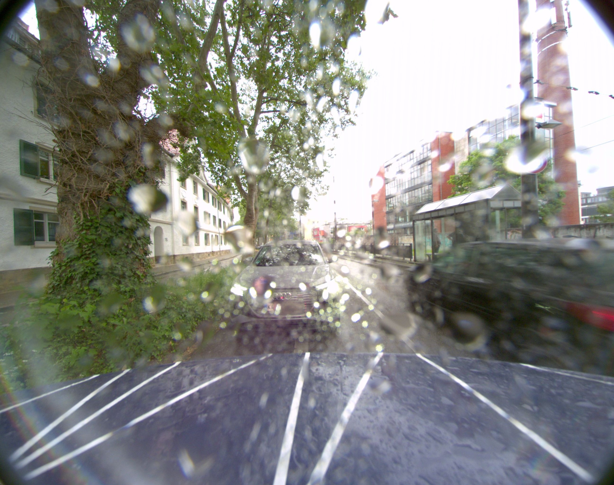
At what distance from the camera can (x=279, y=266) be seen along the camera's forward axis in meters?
5.68

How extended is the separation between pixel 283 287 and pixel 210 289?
3.45m

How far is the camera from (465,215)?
877 centimetres

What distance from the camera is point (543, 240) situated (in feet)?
44.4

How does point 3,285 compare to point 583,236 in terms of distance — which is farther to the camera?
point 583,236

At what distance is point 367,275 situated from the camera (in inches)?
406

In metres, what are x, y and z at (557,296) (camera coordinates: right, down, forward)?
(2.76, 0.57, 2.39)

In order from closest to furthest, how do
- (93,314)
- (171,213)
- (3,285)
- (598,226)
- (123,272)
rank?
1. (93,314)
2. (123,272)
3. (3,285)
4. (598,226)
5. (171,213)

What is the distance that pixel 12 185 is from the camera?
8789mm

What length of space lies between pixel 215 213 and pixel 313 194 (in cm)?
2170

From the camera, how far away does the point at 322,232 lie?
77.1m

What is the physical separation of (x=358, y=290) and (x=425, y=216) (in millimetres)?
6238

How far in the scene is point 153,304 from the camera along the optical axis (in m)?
3.42

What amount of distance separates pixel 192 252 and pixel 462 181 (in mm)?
33224

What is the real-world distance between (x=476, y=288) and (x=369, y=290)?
4.14m

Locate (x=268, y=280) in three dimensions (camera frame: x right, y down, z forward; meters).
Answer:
(-0.69, 0.61, 3.70)

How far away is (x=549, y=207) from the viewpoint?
22.0m

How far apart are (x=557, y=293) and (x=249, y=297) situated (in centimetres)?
365

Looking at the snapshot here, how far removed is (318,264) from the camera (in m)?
5.29

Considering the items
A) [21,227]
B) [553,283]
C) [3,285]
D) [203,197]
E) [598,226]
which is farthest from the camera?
[203,197]

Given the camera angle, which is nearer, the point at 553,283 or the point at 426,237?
the point at 553,283

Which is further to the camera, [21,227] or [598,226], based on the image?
[598,226]

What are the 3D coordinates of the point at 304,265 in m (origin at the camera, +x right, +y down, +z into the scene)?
(-0.10, 0.51, 5.30)
